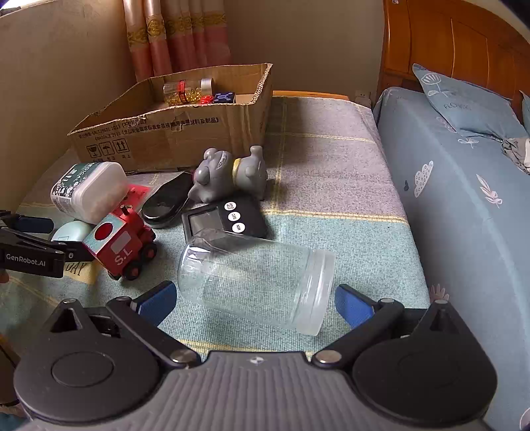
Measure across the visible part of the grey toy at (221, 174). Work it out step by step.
True size ≈ 6.8 cm
Endpoints: (193, 176), (266, 172)
Size in the image = √((266 − 193)² + (176 − 172)²) = 73 px
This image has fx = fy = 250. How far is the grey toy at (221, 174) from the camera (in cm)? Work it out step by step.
Distance = focal length × true size / size in the image = 250 × 6.8 / 73 = 23.3 cm
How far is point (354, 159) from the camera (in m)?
0.28
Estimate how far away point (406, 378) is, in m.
0.04
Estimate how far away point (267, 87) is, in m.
0.32
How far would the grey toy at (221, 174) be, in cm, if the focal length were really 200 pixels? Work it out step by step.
Distance = focal length × true size / size in the image = 200 × 6.8 / 73 = 18.6 cm
